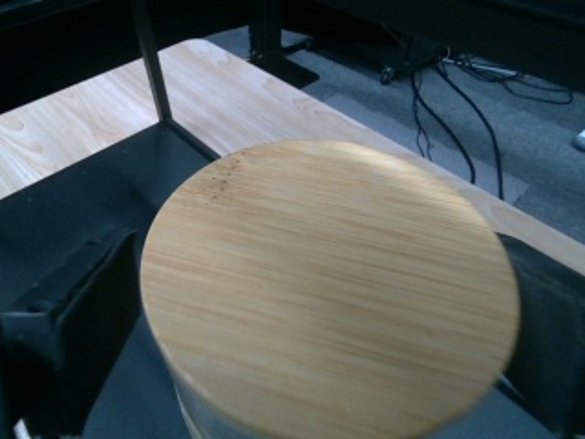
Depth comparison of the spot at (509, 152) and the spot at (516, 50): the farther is the spot at (509, 152).
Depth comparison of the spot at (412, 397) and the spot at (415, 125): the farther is the spot at (415, 125).
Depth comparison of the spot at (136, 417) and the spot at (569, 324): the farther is the spot at (136, 417).
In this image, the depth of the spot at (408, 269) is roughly 7.2 cm.
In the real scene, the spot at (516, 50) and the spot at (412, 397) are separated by 11.4 cm, point to point.
